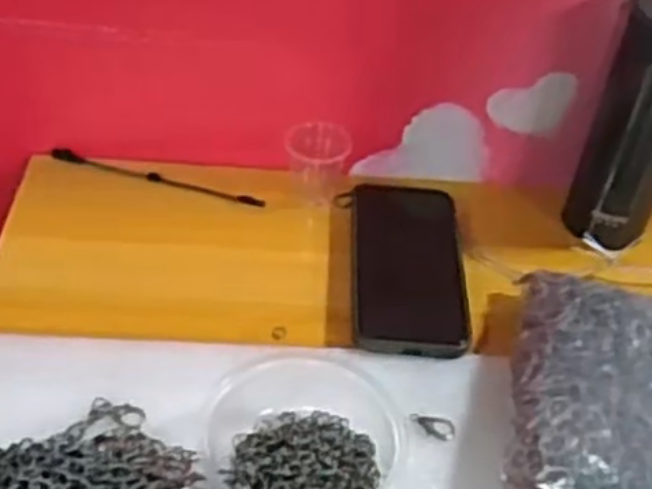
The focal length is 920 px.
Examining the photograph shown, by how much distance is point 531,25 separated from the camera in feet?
2.307

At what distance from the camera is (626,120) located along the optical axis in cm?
67.4

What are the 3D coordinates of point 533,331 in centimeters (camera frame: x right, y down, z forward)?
(13.5, 5.7, 60.3)

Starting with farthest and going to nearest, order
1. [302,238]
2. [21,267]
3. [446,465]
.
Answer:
[302,238], [21,267], [446,465]

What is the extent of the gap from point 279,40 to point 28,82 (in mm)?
206

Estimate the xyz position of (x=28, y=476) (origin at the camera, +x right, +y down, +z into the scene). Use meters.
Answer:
(-0.162, 0.126, 0.499)

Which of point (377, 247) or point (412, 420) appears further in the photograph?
point (377, 247)

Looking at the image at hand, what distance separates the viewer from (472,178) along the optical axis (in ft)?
2.505

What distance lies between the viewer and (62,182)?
0.731 meters

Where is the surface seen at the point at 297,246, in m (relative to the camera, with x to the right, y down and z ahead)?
(-0.023, 0.002, 0.730)

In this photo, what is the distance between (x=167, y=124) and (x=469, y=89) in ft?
0.829

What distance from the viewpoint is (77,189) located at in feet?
2.384

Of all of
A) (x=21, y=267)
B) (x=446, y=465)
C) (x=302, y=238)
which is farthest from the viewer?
(x=302, y=238)

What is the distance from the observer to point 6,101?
739mm

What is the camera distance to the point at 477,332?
2.158ft

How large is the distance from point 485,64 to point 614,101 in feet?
0.353

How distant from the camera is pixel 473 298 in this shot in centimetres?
68.3

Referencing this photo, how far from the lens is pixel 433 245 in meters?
0.689

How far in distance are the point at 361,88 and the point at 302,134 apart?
0.255 feet

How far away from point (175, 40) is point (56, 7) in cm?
9.6

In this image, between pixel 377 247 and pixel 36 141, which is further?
pixel 36 141

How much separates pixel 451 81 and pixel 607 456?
33.9cm

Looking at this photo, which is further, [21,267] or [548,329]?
[21,267]
